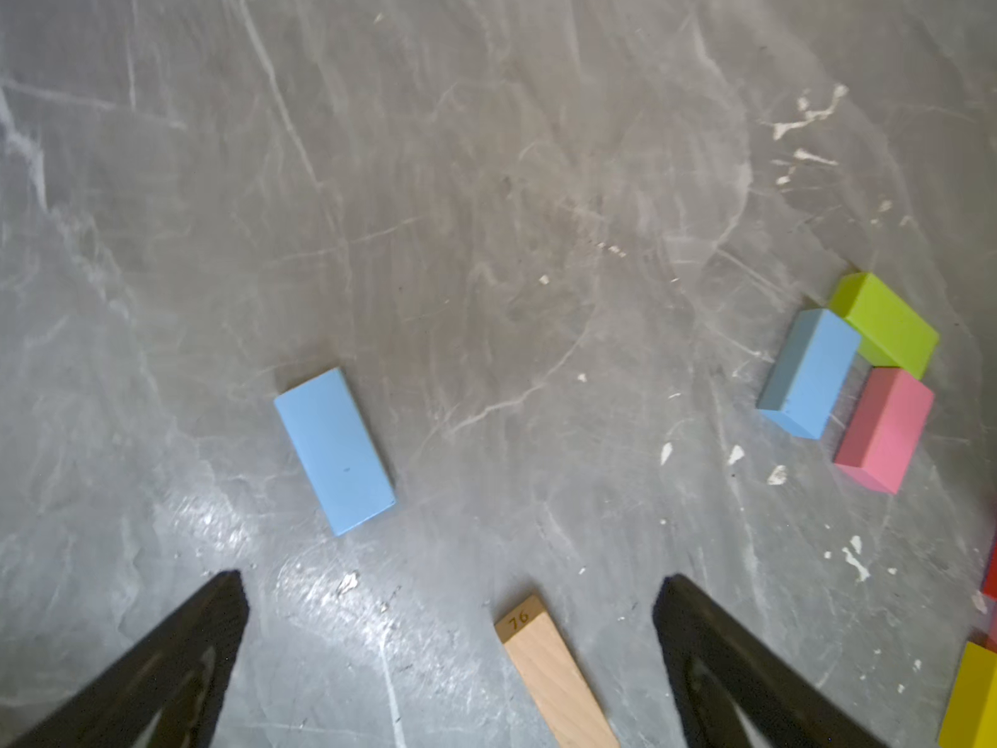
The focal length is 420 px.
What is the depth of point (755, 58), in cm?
24.2
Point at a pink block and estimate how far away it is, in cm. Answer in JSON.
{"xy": [882, 437], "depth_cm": 23.2}
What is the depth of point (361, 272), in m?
0.20
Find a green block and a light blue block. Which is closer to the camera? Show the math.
Green block: at (899, 342), depth ≈ 23.7 cm
Light blue block: at (319, 413), depth ≈ 17.6 cm
Comparison: 17.6 < 23.7
Answer: light blue block
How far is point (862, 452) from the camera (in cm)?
23.1
